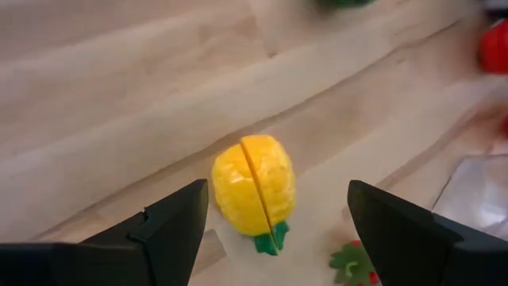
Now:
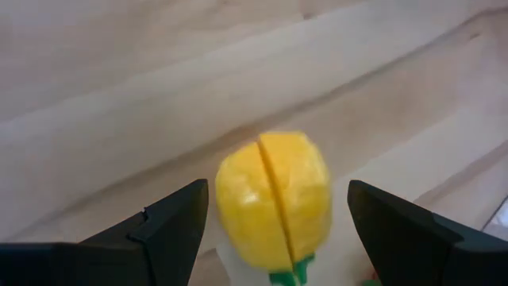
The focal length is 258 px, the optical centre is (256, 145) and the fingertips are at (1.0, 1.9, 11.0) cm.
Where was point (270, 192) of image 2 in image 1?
[249, 173]
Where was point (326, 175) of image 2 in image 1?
[288, 161]
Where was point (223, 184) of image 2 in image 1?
[217, 172]
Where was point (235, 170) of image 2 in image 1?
[225, 162]
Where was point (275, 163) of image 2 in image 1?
[251, 154]
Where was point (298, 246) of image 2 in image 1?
[272, 211]
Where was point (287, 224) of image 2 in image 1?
[262, 194]
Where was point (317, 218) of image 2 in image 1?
[282, 190]
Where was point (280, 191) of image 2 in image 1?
[256, 172]
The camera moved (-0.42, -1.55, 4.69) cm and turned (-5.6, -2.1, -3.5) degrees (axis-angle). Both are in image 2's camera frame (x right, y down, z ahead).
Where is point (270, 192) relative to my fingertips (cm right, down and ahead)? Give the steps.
In image 1: (249, 173)
Lens distortion: small
Without the rotation = (249, 173) rotated by (5.6, 2.1, 3.5) degrees = (258, 147)
Disparity in y = 147 − 192 = -45 px
Pixels from centre = 147 − 145 = 2 px
Depth = (focal length × move down − pixels from centre × move ahead) / disparity = (258 × (-1.55) − 2 × 4.69) / (-45) = (-399.9 − 9.38) / (-45) = -409.28 / (-45) = 9.1 cm
Right of the camera = (x − centre x) × depth / focal length = (270 − 256) × 9.1 / 258 = 0.5 cm
Down from the camera = (y − centre y) × depth / focal length = (192 − 145) × 9.1 / 258 = 1.7 cm
From the fingertips = (right, down, depth) − fingertips = (0.5, 1.7, 9.1) − (1.0, 1.9, 11.0) = (-0.5, -0.2, -1.9) cm
Would the fingertips close on that exact spot? yes
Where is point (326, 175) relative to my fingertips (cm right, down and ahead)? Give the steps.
In image 1: (288, 161)
Lens distortion: small
Without the rotation = (288, 161) rotated by (5.6, 2.1, 3.5) degrees = (297, 138)
Disparity in y = 138 − 175 = -37 px
Pixels from centre = 138 − 145 = -7 px
Depth = (focal length × move down − pixels from centre × move ahead) / disparity = (258 × (-1.55) − (-7) × 4.69) / (-37) = (-399.9 − (-32.83)) / (-37) = -367.07 / (-37) = 9.9 cm
Right of the camera = (x − centre x) × depth / focal length = (326 − 256) × 9.9 / 258 = 2.7 cm
Down from the camera = (y − centre y) × depth / focal length = (175 − 145) × 9.9 / 258 = 1.2 cm
From the fingertips = (right, down, depth) − fingertips = (2.7, 1.2, 9.9) − (1.0, 1.9, 11.0) = (1.7, -0.7, -1.1) cm
Would the fingertips close on that exact spot? maybe
